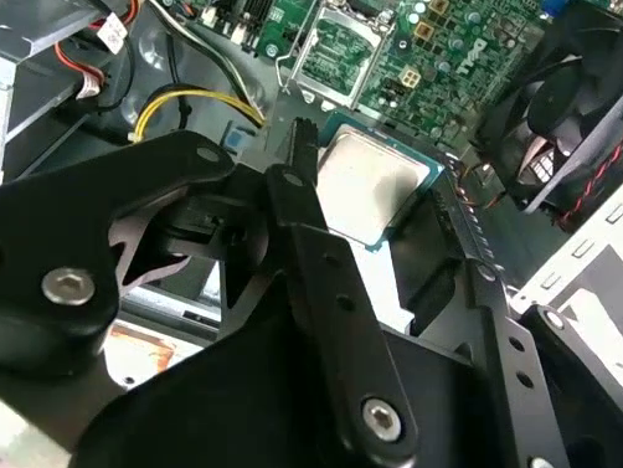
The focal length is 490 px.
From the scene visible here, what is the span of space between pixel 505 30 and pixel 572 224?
0.158 meters

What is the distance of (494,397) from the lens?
79mm

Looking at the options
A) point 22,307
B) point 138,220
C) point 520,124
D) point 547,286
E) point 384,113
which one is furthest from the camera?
point 384,113

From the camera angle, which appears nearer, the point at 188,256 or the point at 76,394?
the point at 76,394

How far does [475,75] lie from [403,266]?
0.239 meters

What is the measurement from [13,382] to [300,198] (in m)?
0.063

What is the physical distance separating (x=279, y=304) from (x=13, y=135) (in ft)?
0.678

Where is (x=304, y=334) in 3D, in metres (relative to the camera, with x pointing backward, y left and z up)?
(-0.075, 0.001, -0.015)

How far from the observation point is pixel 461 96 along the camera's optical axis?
1.123ft

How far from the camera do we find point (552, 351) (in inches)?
4.35

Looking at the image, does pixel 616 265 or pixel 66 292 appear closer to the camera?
pixel 66 292

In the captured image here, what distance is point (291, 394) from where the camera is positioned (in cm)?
6.9

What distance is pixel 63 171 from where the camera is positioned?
0.083 metres

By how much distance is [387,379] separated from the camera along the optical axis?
0.229ft

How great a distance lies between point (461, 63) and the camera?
0.329 m

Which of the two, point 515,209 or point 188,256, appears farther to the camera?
point 515,209

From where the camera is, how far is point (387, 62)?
330 millimetres

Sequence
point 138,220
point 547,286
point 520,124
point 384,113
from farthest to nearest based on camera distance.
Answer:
point 384,113 > point 520,124 > point 547,286 > point 138,220

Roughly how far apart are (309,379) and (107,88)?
0.343 m

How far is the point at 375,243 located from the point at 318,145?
0.039m

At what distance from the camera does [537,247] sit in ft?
0.814

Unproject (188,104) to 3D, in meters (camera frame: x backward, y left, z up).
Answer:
(-0.361, 0.091, 0.096)

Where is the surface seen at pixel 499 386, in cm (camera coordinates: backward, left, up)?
(-8.1, -3.1, -2.5)
